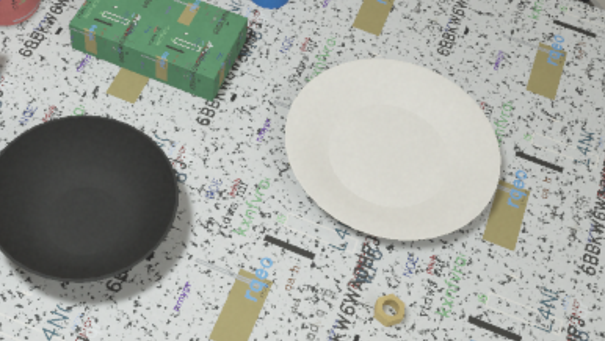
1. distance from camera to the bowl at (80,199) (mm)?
809 mm.
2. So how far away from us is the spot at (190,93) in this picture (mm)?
899 mm.
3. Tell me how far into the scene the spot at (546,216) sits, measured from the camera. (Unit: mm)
883 mm.
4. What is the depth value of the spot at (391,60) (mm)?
936 mm.
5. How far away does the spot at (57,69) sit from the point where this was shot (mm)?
893 mm.
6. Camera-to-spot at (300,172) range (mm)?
841 mm.
